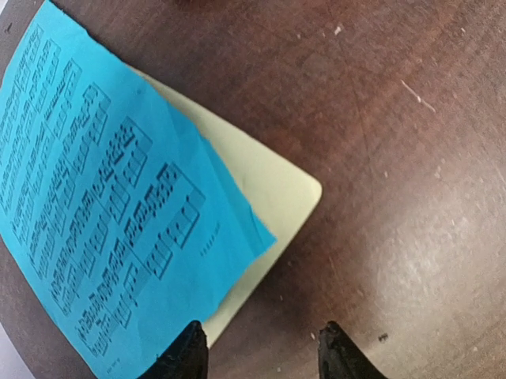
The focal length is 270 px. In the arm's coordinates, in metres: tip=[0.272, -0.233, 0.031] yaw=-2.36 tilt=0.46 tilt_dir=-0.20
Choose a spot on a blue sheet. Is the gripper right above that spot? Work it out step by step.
Blue sheet: at (130, 230)
Where the gripper would land: (275, 311)
Offset right in the picture ≈ -0.076 m
Offset up in the picture ≈ 0.034 m
Picture right, in the arm's axes = (cos(yaw), sin(yaw)) = (cos(-2.36), sin(-2.36)) = (-0.710, -0.704)
Picture up, in the arm's axes = (-sin(yaw), cos(yaw)) = (0.704, -0.710)
Move = offset right × picture right + offset up × picture up = -0.076 × (-0.710, -0.704) + 0.034 × (0.704, -0.710) = (0.078, 0.029) m
New position = tip + move = (0.272, -0.233) + (0.078, 0.029) = (0.350, -0.204) m
Length of the move = √(0.078² + 0.029²) = 0.083 m
Lined up (within 0.02 m)? 0.083 ≥ 0.02, so no
